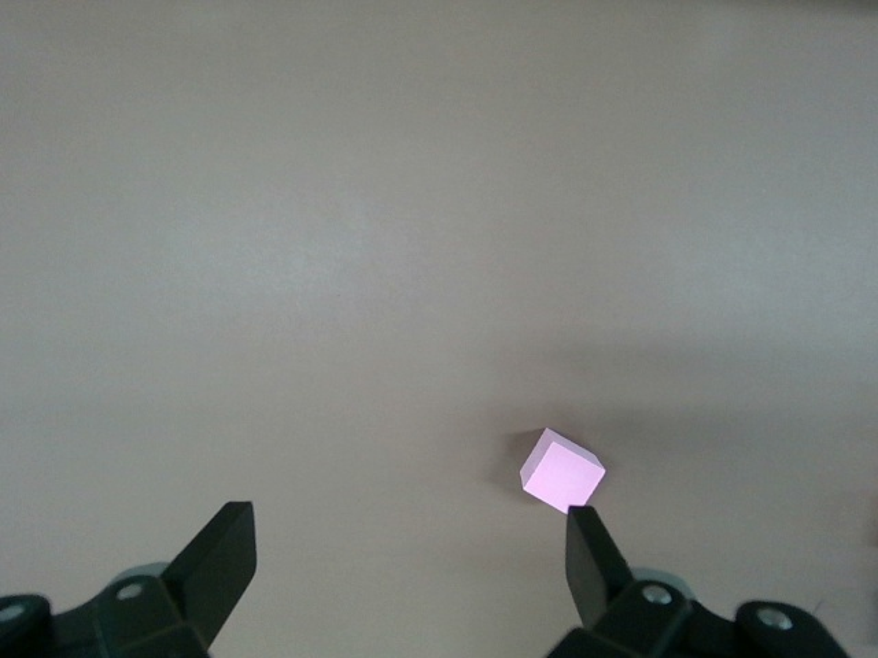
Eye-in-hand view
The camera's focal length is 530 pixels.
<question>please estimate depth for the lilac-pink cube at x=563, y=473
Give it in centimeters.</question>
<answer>Around 54.6 centimeters.</answer>
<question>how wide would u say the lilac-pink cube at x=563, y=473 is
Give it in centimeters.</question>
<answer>Looks like 7.2 centimeters.</answer>
